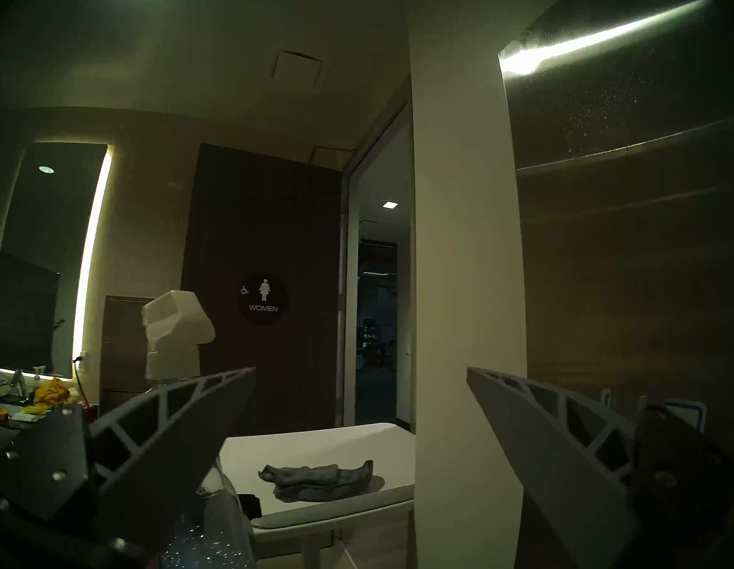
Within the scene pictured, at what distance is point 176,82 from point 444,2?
1.676 metres

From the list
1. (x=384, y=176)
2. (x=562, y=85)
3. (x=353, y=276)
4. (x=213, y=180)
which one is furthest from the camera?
(x=384, y=176)

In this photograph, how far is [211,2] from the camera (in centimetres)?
109.2

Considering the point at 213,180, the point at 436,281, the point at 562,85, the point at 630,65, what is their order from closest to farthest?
the point at 630,65, the point at 562,85, the point at 436,281, the point at 213,180

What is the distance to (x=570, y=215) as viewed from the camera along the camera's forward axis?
0.268 m

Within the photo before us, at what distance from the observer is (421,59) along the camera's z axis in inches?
26.10

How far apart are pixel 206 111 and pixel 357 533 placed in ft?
9.275

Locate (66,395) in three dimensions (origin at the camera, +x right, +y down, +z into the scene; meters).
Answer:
(-1.555, 0.573, 1.279)

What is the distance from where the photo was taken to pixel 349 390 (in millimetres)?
1917

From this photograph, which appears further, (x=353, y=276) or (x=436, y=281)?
(x=353, y=276)

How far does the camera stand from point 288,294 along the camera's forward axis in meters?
1.807

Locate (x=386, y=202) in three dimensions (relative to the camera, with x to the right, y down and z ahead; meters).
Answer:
(0.219, -0.897, 3.357)

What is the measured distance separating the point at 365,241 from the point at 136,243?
317.8 centimetres

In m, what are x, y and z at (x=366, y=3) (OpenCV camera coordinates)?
(-0.001, -1.206, 1.152)

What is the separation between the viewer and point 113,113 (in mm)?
1673

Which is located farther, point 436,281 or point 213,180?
point 213,180

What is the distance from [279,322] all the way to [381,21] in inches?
62.85

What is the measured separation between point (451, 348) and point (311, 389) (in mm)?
1470

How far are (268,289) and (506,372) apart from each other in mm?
1566

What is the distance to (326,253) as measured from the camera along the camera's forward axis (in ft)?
6.398

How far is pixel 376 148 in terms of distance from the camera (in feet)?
5.845

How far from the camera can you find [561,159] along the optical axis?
0.277 meters

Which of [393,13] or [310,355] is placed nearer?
[393,13]
